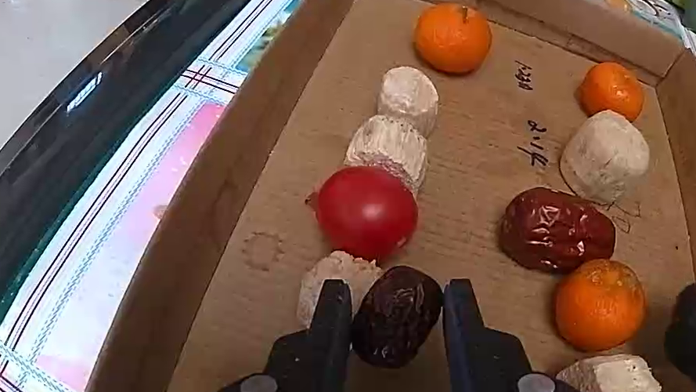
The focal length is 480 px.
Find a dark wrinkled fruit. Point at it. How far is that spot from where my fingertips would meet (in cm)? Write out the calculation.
Where the fingertips would meet: pixel (397, 292), depth ~ 13.1 cm
Dark wrinkled fruit: pixel (402, 306), depth ~ 11.6 cm
Forward = object depth - fingertip depth = 11.6 - 13.1 = -1.5 cm
Right of the fingertips ~ 0.1 cm
Down from the fingertips ~ -0.1 cm
Distance = sqrt(forward**2 + right**2 + down**2) = sqrt((-1.5)**2 + 0.1**2 + (-0.1)**2) = 1.5 cm
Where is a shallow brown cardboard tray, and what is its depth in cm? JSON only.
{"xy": [210, 295], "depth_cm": 13.9}
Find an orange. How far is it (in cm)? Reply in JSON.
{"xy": [602, 303], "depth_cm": 13.6}
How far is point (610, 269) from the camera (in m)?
0.14
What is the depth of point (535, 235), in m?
0.15
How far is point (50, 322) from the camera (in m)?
0.12
